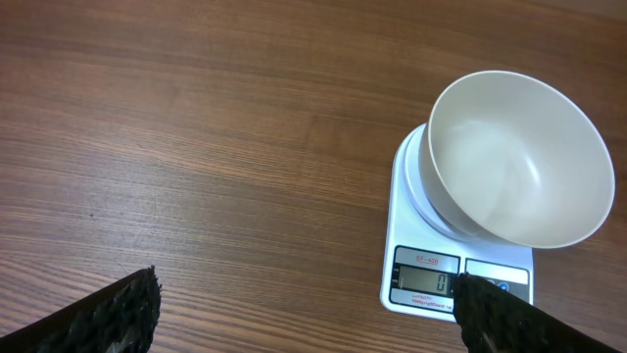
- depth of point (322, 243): 33.0 cm.
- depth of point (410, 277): 30.8 cm.
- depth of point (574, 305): 33.2 cm.
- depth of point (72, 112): 35.5 cm.
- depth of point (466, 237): 30.5 cm.
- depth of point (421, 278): 30.9 cm.
